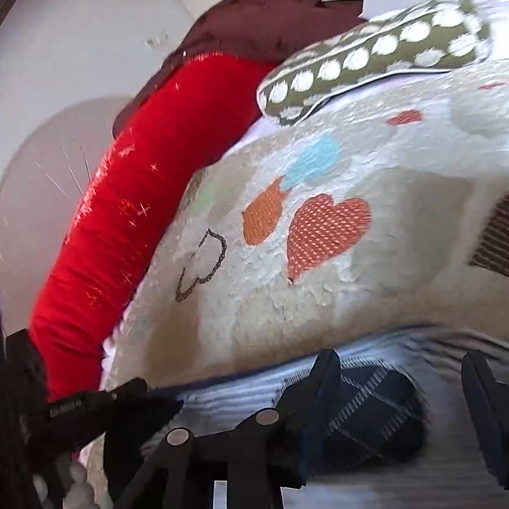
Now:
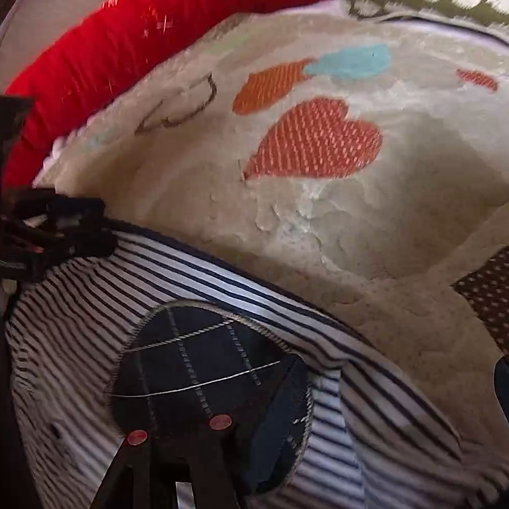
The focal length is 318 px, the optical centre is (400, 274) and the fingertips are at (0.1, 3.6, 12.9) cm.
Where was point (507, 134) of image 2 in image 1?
[448, 144]
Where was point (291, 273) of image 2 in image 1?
[361, 320]
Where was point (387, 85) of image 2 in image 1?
[348, 164]
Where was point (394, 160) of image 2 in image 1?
[385, 212]
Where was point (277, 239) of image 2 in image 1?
[339, 305]
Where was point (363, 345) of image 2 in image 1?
[434, 330]
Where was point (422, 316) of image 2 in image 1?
[460, 293]
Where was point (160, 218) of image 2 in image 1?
[243, 345]
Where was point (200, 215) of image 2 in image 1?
[275, 322]
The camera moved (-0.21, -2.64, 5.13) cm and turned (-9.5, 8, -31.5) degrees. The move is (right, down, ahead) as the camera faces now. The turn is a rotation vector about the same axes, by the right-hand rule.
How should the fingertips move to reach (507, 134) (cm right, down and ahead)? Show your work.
Match in image 1: (448, 144)
Lens distortion: too large to triangulate
Depth by eye ≈ 20.2 cm
Right of the camera ≈ 7.6 cm
Down from the camera ≈ -10.0 cm
Offset = (right, down, depth) - fingertips = (7.6, -10.0, 20.2) - (0.1, 3.6, 12.9) = (7.5, -13.6, 7.3) cm
Between the fingers? no
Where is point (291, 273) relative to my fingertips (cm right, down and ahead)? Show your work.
Match in image 1: (361, 320)
Lens distortion: small
With the camera's turn undone = (361, 320) rotated by (9.5, -8, 31.5) degrees = (313, 230)
Parallax in y = 230 - 273 = -43 px
Pixels from centre = 230 - 274 = -44 px
Depth = (focal length · move down - pixels from centre · move ahead) / parallax = (318 · (-2.64) - (-44) · 5.13) / (-43) = (-839.52 - (-225.72)) / (-43) = -613.8 / (-43) = 14.3 cm
Right of the camera ≈ -5.1 cm
Down from the camera ≈ -0.1 cm
Offset = (right, down, depth) - fingertips = (-5.1, -0.1, 14.3) - (0.1, 3.6, 12.9) = (-5.2, -3.7, 1.4) cm
Between the fingers? no
